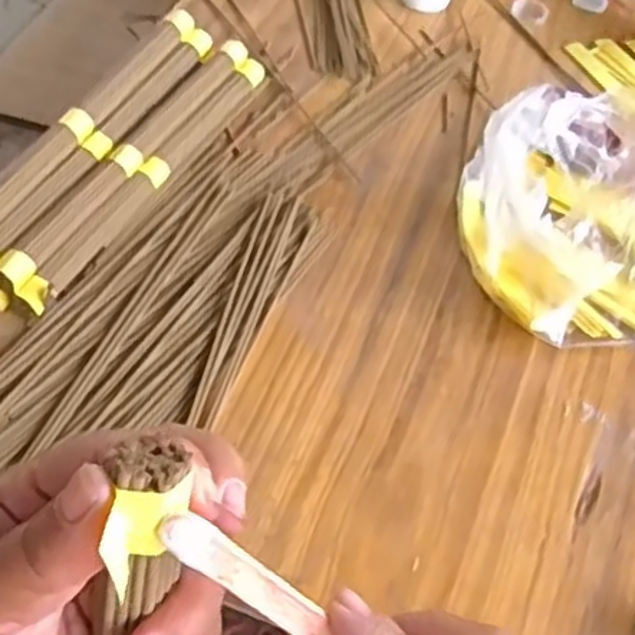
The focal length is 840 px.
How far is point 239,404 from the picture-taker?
564mm

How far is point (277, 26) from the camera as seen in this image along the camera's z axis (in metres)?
0.83

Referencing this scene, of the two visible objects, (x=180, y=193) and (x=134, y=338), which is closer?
(x=134, y=338)

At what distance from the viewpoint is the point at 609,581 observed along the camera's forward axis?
1.644ft

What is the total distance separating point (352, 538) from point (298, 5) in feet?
1.85

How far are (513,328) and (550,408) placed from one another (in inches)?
2.84

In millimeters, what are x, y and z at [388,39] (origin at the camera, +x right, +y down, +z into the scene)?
(69, -270, 827)

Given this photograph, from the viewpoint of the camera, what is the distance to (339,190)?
2.283 ft

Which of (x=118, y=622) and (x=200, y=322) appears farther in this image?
(x=200, y=322)

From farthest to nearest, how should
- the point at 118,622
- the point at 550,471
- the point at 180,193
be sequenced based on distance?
the point at 180,193 > the point at 550,471 > the point at 118,622

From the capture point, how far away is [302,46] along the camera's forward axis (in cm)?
81.3

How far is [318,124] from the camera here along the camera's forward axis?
745mm

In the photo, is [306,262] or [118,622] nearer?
[118,622]

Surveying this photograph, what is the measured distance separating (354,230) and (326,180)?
0.06 meters

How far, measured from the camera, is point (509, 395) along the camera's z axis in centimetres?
57.9

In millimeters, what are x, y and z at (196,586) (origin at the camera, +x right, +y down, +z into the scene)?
(-33, 73, 227)

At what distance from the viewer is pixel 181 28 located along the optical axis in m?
0.74

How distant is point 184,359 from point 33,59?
1.06 metres

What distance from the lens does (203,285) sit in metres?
0.62

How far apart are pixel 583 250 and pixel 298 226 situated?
0.22 metres

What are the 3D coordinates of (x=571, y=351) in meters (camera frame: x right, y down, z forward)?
(0.184, 0.025, 0.606)

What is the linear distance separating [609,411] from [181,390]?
293 millimetres

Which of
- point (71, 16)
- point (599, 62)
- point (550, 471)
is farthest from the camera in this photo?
point (71, 16)
